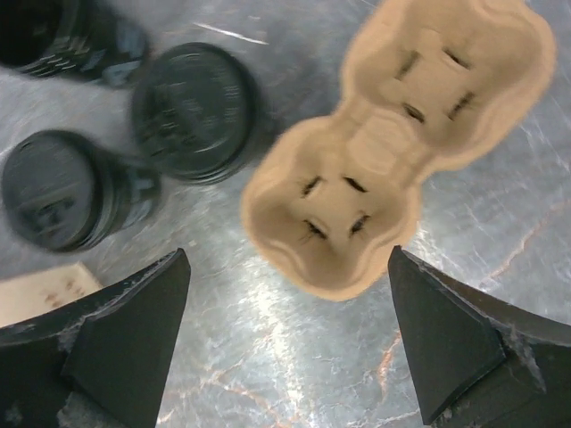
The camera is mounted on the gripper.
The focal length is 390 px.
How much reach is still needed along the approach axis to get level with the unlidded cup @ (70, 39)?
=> approx. 16.2 centimetres
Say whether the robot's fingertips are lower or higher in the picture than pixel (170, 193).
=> lower
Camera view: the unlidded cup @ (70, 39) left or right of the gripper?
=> left
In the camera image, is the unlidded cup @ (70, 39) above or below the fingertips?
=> above
